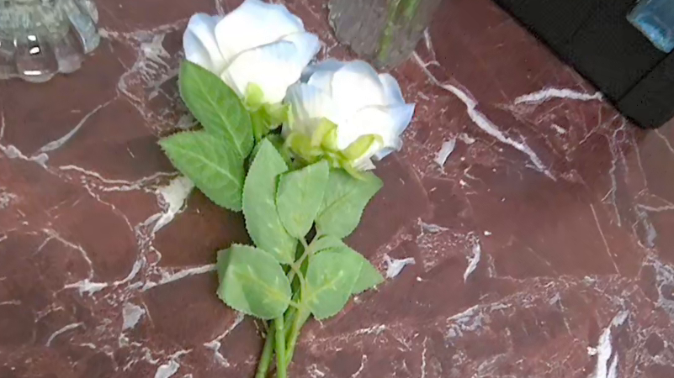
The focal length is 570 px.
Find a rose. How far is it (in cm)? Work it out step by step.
Pixel: (346, 104)
Endpoints: (286, 101), (407, 125)
Apparent size = sqrt((407 - 286)^2 + (125 - 101)^2) = 123 px
True size ≈ 7.3 cm
Depth = focal length * true size / apparent size = 570 * 7.3 / 123 = 33.8 cm
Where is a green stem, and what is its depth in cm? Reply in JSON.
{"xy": [273, 335], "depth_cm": 29.5}
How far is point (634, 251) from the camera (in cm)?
45.0
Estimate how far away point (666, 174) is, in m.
0.518
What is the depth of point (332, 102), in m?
0.327
